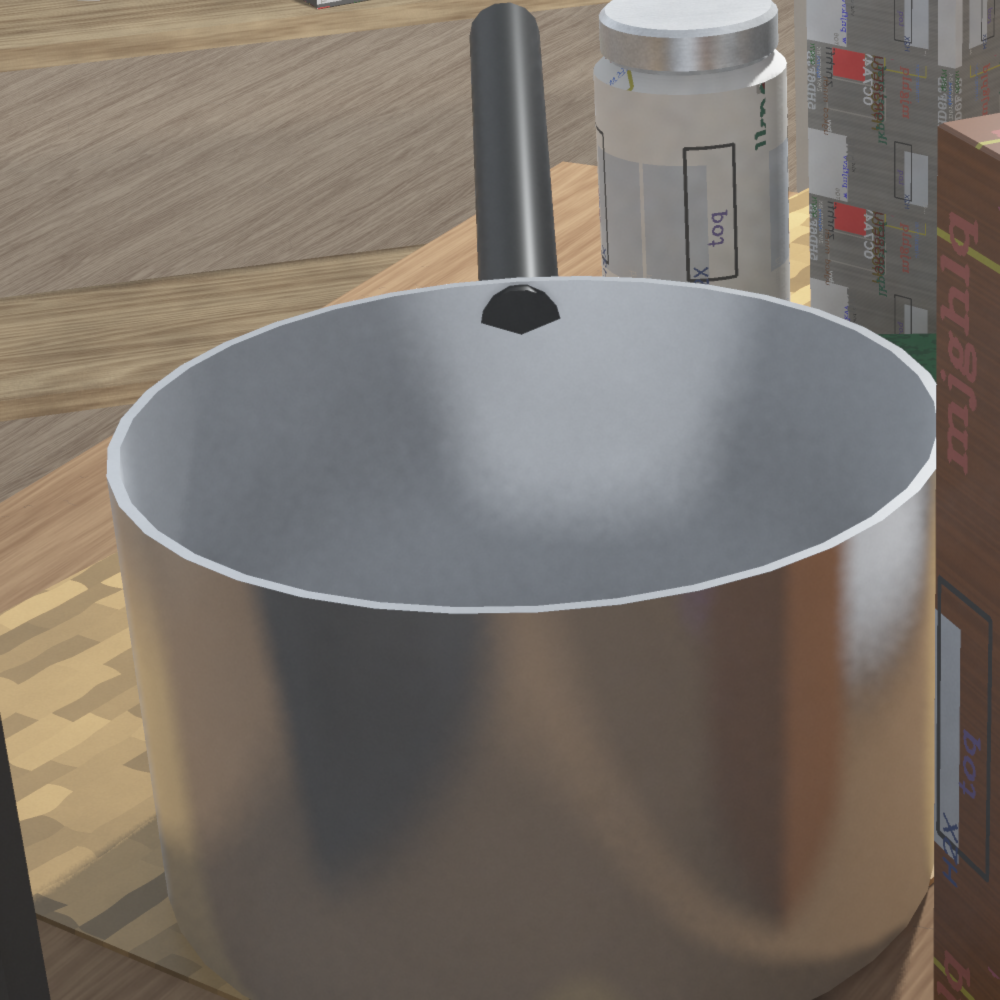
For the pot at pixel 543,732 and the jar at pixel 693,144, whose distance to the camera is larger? jar
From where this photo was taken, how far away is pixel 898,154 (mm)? 997
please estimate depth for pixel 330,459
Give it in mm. 824
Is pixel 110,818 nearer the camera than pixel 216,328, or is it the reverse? pixel 110,818
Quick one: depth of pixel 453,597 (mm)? 855
